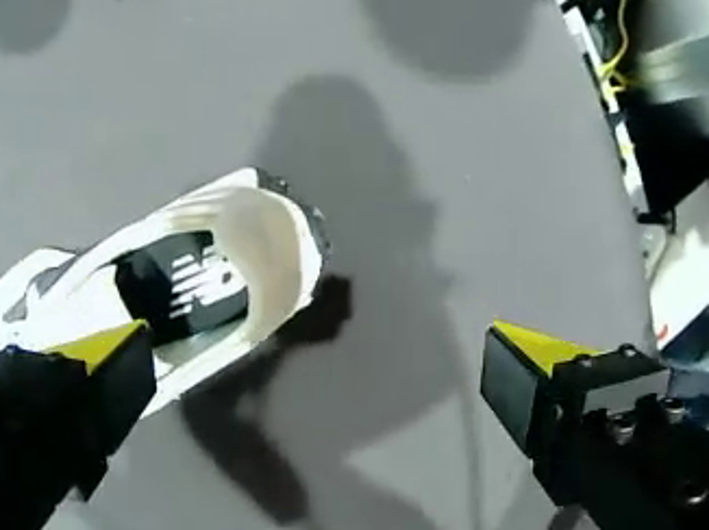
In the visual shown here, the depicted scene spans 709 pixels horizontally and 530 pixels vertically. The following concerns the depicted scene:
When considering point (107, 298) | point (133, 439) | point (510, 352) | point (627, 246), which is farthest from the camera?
point (627, 246)

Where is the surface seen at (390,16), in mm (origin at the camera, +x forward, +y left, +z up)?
(270, -25, 162)

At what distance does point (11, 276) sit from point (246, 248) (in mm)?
186

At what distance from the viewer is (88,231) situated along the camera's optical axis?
0.265 meters

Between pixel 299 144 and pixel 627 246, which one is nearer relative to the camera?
pixel 299 144

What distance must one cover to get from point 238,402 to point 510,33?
322 mm

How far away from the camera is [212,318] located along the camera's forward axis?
25.0cm

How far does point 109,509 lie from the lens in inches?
12.08

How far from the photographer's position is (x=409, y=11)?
0.271m

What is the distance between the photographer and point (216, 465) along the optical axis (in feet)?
1.019

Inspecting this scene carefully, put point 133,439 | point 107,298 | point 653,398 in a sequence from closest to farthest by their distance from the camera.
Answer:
point 653,398 → point 107,298 → point 133,439

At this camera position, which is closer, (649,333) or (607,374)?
(607,374)

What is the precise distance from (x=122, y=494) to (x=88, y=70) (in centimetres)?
32.1

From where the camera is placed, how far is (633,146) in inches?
24.33

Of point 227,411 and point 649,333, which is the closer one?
point 227,411

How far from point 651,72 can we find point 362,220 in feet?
1.713

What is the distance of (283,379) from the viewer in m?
0.304

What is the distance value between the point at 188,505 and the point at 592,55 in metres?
0.728

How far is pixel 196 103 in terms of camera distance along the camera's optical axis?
0.262 metres

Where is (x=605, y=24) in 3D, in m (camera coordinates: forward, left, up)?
(0.557, -0.393, 0.343)

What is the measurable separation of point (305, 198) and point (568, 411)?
0.231 m

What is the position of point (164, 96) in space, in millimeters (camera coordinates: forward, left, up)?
(257, 120, 102)

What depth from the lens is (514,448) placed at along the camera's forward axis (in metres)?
0.349
